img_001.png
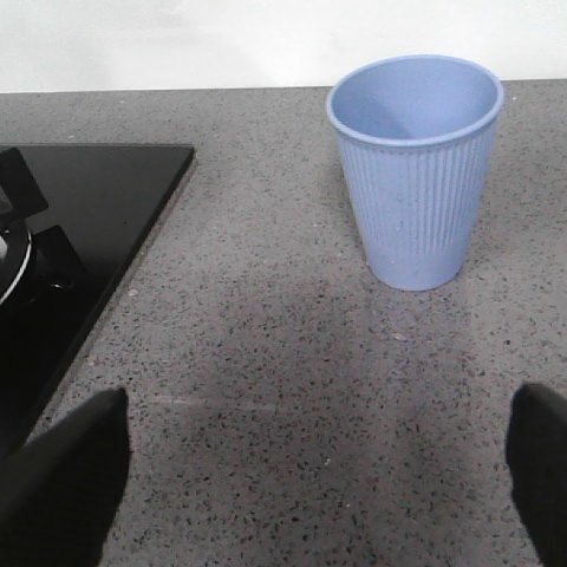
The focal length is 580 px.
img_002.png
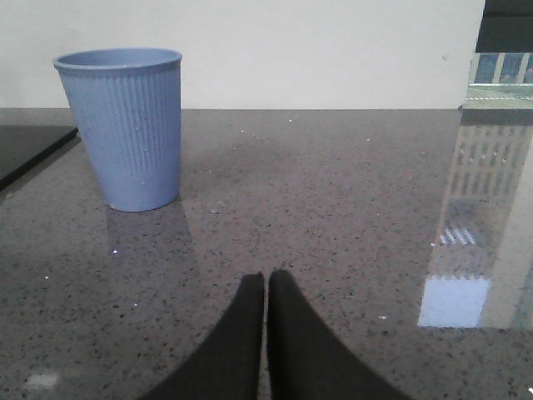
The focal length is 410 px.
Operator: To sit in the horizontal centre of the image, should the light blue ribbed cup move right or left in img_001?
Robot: left
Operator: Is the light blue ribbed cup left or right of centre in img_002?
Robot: left
